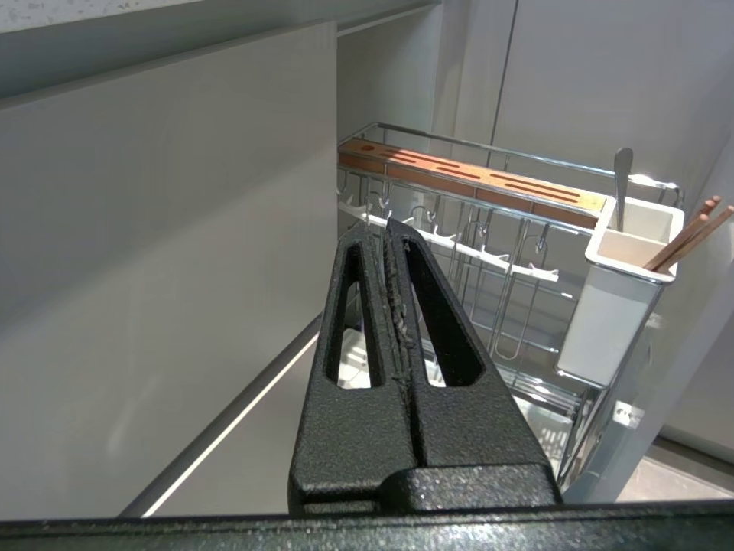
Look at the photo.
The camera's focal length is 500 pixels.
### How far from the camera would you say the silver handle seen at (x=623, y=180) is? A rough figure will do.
58 centimeters

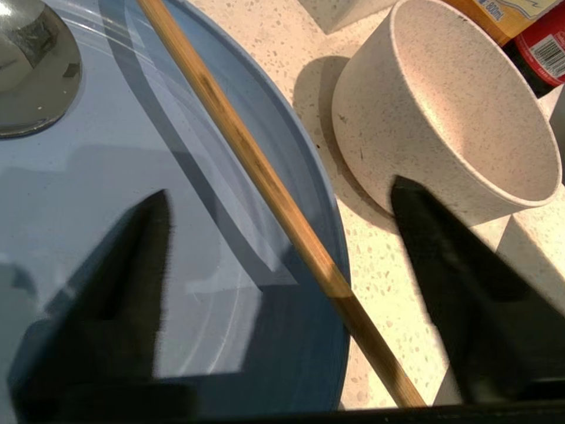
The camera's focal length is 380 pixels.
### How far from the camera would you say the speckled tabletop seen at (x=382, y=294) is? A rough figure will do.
18 centimeters

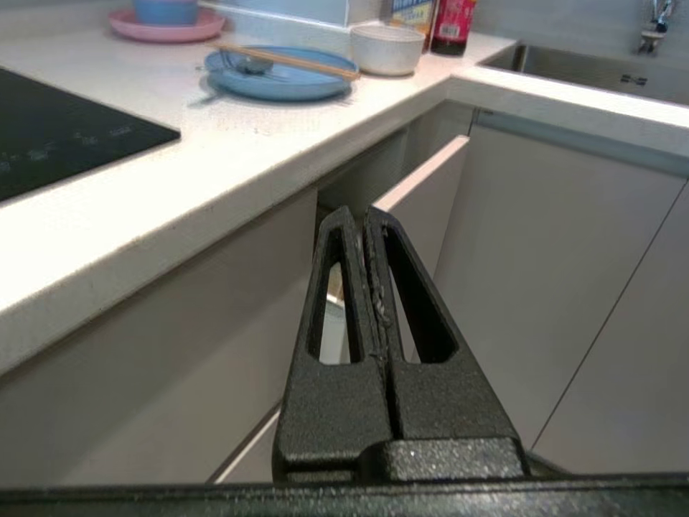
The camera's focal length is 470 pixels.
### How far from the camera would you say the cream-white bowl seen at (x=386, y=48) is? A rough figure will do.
67 centimeters

